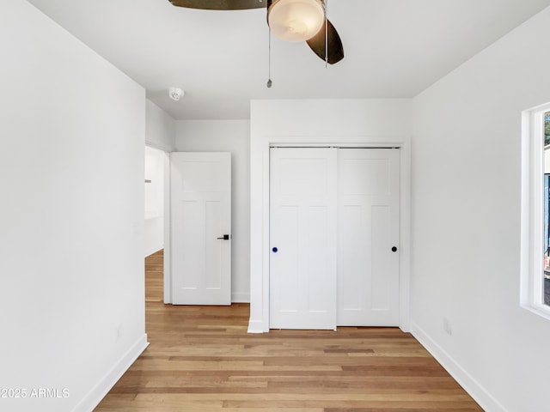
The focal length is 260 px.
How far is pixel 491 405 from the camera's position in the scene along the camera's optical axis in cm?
174

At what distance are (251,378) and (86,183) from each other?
75.0 inches

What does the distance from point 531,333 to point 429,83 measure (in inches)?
80.6

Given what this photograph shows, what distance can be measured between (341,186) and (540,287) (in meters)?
1.72

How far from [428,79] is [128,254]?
3019 mm

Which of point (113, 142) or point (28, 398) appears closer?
point (28, 398)

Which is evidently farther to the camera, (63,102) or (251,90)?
(251,90)

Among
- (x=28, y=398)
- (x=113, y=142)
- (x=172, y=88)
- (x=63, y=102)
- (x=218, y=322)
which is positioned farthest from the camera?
(x=218, y=322)

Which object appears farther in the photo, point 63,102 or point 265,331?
point 265,331

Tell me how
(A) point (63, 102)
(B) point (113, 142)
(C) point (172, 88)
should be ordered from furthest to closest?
(C) point (172, 88)
(B) point (113, 142)
(A) point (63, 102)

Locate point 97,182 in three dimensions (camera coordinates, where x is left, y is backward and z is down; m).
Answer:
(1.27, -1.88, -0.17)

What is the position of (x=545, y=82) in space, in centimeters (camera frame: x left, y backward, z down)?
(-146, -142, -67)

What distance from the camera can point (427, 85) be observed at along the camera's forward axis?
2.42m

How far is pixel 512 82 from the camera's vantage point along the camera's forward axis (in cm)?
160

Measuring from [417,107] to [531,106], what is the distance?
4.13 ft

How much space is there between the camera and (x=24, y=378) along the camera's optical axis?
133cm

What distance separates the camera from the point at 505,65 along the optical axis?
5.39ft

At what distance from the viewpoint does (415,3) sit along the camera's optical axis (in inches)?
53.4

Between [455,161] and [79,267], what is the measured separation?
2885 mm

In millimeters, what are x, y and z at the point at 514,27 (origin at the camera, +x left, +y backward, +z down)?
(-1424, -1556, -1066)

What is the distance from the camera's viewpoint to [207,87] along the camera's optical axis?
8.03 ft

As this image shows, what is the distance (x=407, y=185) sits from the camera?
279 cm

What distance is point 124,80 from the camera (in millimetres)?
2176
